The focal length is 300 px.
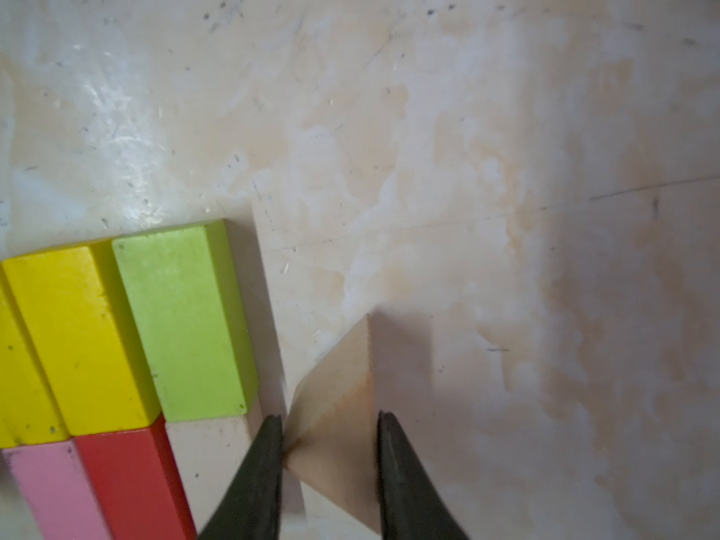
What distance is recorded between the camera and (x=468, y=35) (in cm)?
8.9

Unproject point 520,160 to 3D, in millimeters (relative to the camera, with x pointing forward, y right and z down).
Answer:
(100, 49, -32)

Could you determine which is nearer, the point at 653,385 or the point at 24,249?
the point at 24,249

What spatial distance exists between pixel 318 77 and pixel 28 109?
0.092 metres

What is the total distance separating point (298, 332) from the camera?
110 mm

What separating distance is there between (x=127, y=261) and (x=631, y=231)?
0.525 ft

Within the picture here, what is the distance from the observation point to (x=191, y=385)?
0.097 metres

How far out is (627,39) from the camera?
0.093 meters

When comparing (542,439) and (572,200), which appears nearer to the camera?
(572,200)

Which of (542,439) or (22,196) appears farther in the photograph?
(542,439)

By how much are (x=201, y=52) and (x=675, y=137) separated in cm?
14.5

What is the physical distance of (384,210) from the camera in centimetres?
10.1

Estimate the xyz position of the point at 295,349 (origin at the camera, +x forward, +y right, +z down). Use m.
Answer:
(0.112, -0.025, 0.027)

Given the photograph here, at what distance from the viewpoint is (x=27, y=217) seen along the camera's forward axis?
0.091 metres

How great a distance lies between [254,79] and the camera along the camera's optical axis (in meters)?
0.087

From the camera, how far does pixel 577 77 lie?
0.095 metres

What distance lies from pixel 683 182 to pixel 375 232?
96 millimetres

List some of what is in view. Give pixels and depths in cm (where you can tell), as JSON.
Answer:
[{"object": "green block", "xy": [185, 322], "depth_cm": 9.1}, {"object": "tan triangle", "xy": [339, 383]}]
